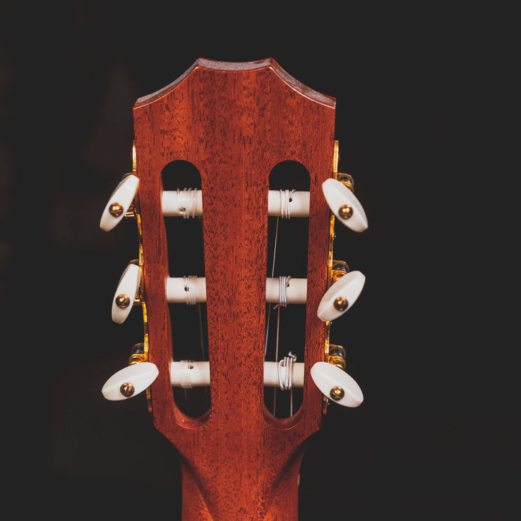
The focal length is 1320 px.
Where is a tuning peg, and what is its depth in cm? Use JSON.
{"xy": [126, 292], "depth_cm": 45.4}
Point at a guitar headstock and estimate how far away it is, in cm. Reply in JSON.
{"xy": [236, 274], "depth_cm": 46.6}
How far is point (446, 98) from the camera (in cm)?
59.7
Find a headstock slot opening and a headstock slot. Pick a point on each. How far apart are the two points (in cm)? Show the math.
Headstock slot opening: at (185, 268), depth ~ 61.3 cm
Headstock slot: at (292, 266), depth ~ 61.6 cm
Difference in the image plane ~ 5.0 cm
Depth difference = 61.6 - 61.3 = 0.3 cm
Straight-line distance = sqrt(difference in the image plane**2 + depth difference**2) = sqrt(5.0**2 + 0.3**2) = 5.0 cm
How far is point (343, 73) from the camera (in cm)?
59.7
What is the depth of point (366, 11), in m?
0.590
